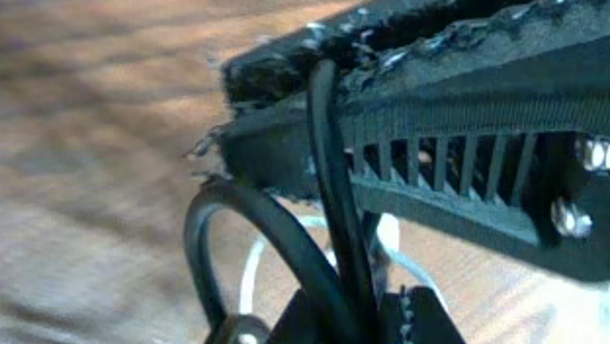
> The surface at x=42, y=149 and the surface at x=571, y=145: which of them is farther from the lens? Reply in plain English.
The surface at x=42, y=149, I'd say.
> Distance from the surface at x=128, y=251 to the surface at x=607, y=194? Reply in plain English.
I get 19.2 cm.
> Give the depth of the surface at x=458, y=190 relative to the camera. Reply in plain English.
It's roughly 11.5 cm from the lens.
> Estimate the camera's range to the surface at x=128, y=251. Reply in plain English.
About 25.0 cm.
